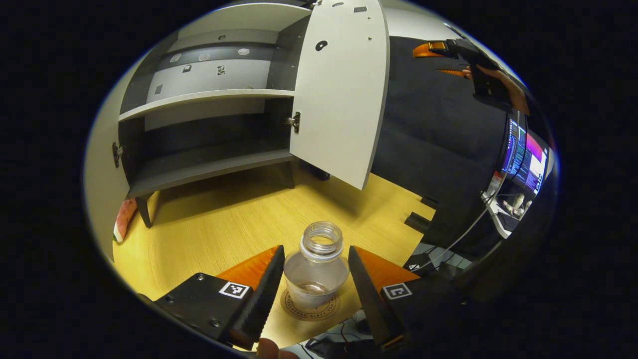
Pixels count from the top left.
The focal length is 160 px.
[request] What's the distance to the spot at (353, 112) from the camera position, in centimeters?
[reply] Roughly 23.4cm from the viewpoint.
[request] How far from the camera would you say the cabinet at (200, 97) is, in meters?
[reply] The depth is 0.196m.
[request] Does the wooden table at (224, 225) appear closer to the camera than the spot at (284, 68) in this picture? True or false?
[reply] true
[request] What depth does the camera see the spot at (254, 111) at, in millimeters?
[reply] Close to 487mm.
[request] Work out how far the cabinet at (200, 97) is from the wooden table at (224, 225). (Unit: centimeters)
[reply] Close to 31.4cm.
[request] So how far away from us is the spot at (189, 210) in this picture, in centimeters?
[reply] The depth is 31.9cm.
